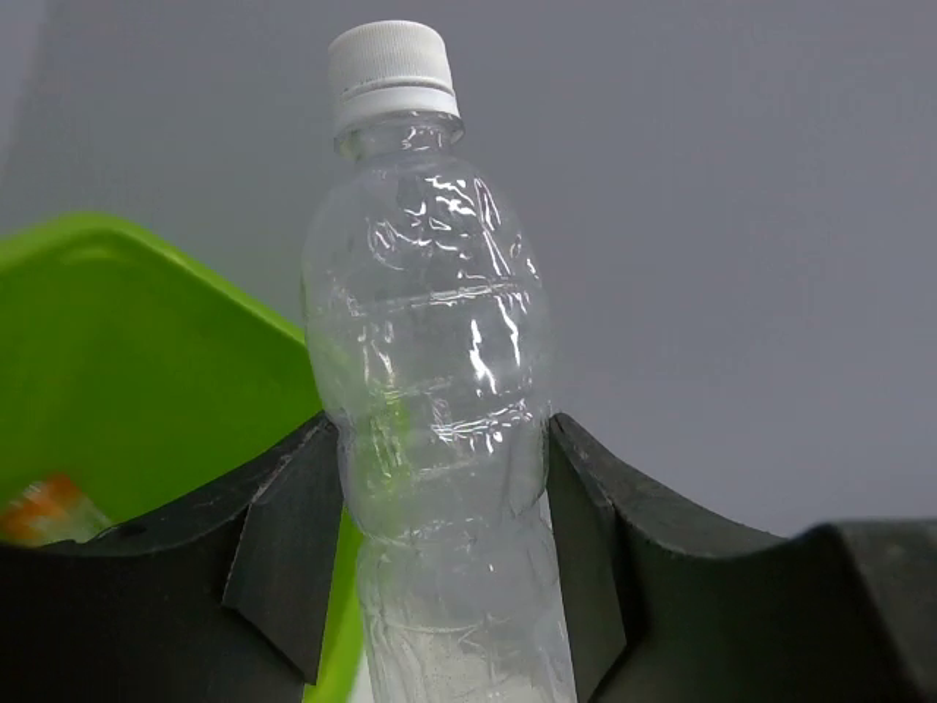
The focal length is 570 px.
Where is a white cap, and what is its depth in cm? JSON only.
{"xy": [388, 66], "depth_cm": 13.8}
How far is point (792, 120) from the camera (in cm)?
46.5
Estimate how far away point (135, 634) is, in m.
0.058
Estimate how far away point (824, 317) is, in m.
0.554
